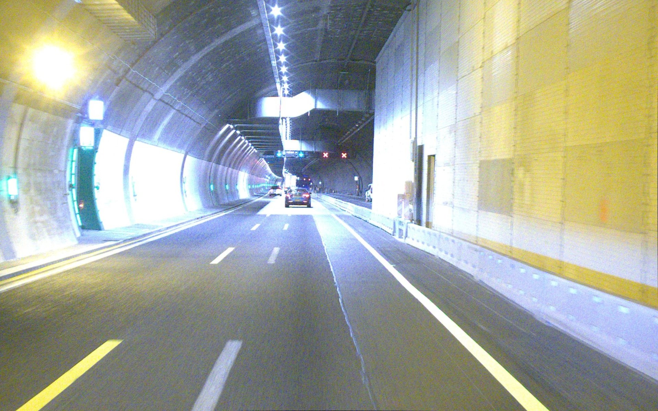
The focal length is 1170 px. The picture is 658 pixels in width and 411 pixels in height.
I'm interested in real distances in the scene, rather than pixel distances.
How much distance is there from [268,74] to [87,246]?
32.7 metres

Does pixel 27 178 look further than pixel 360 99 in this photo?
No

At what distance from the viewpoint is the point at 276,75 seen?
61044 millimetres

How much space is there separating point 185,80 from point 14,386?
33.9 metres

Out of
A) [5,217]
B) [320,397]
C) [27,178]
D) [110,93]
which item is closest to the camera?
[320,397]

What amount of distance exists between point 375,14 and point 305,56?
523 inches

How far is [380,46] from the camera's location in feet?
181

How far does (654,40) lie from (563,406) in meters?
5.58

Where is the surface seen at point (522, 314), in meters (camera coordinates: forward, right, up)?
(14.39, 2.40, -1.37)

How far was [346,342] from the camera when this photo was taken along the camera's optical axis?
1166cm

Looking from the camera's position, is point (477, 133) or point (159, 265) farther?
point (477, 133)

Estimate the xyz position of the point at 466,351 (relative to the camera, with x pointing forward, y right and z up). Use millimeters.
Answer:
(11043, 1310, -1407)

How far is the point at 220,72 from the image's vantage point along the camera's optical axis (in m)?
46.9

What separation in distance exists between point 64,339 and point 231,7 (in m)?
24.8

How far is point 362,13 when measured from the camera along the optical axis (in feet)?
146

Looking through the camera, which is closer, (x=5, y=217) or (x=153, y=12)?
(x=5, y=217)

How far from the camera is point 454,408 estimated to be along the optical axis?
320 inches

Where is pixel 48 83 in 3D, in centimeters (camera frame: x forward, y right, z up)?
(2369, -562, 236)

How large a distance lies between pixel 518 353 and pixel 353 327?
234 cm

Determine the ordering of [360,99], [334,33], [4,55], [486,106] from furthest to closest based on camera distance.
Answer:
1. [360,99]
2. [334,33]
3. [486,106]
4. [4,55]

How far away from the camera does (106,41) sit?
2591cm

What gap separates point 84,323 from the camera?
12.9m

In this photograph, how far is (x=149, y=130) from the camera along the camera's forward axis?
4214 cm
